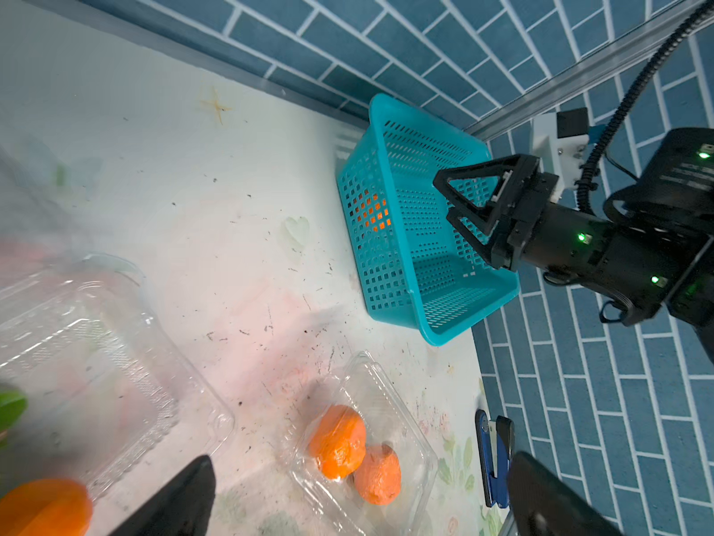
The spot at pixel x=373, y=166 sits 341 mm from the camera.
The distance from the camera to the spot at pixel x=22, y=307 is 189 mm.
From the spot at pixel x=22, y=307 to the spot at pixel x=522, y=315 it is 703 mm.
The range from the camera to the spot at pixel x=315, y=102 is 434 mm.
A straight line from the spot at pixel x=512, y=203 to the spot at pixel x=695, y=106 would be 450 mm long.
The spot at pixel x=512, y=203 sits 242 mm from the camera.
